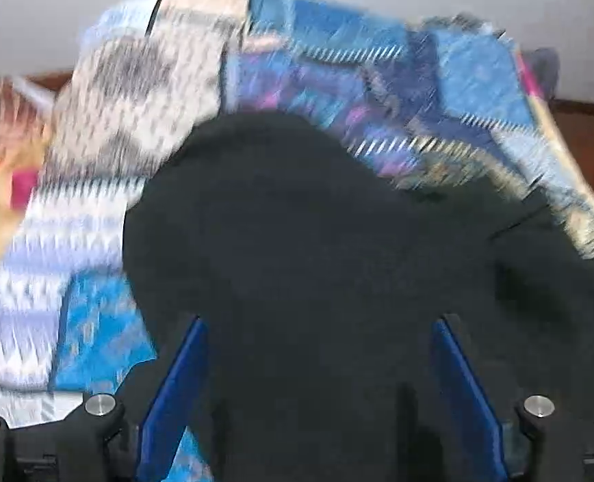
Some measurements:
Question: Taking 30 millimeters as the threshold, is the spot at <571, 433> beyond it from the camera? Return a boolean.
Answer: true

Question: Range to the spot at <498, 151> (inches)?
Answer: That's 20.4 inches.

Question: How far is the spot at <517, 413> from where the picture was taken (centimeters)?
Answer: 6.9 centimeters from the camera.

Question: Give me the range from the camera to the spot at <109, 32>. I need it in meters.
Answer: 0.446 meters from the camera.

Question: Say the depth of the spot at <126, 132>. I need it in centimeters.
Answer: I'd estimate 39.3 centimeters.

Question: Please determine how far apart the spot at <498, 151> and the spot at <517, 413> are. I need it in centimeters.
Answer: The distance is about 53.0 centimeters.

